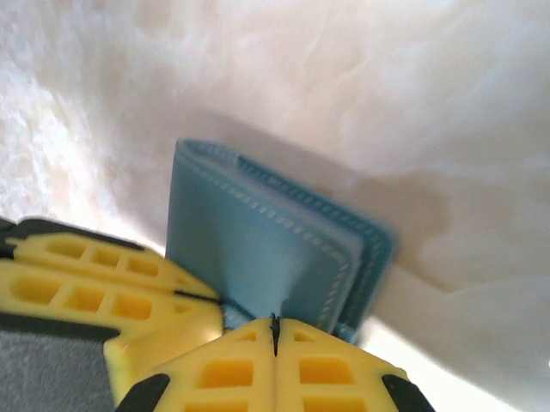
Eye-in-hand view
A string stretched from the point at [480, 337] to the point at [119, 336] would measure 87 mm.
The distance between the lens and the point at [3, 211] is 365 mm.
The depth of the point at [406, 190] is 83 mm.
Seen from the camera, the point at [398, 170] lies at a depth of 83 mm.
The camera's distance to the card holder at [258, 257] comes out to 99 mm.
